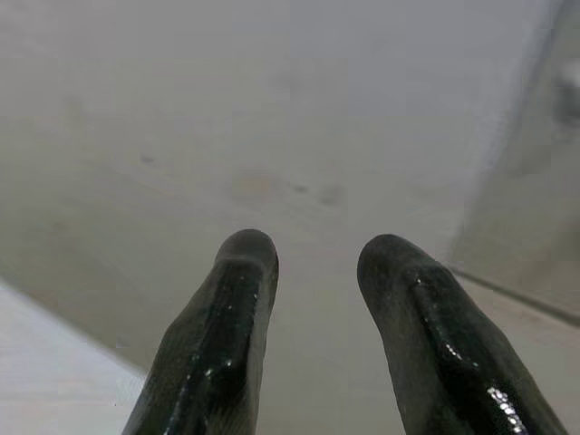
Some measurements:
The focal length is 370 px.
1. Depth estimate for pixel (375,155), please. Answer in inches.
~15 in
2. Depth estimate for pixel (520,64), please. Answer in inches.
~13 in
3. Depth estimate for pixel (456,289), please. Answer in inches.
~3 in
4. Depth estimate for pixel (334,49), please. Answer in inches.
~15 in
